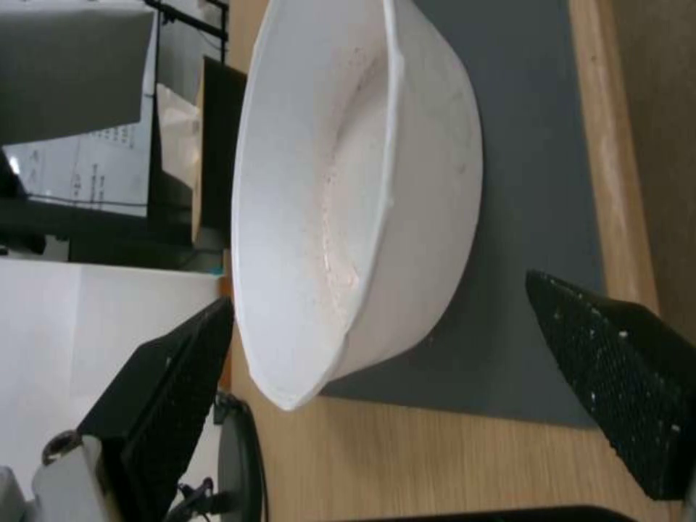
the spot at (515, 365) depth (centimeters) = 21
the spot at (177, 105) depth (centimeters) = 62
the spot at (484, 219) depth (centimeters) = 23
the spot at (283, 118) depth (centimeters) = 33
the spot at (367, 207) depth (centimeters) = 32
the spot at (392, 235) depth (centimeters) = 16
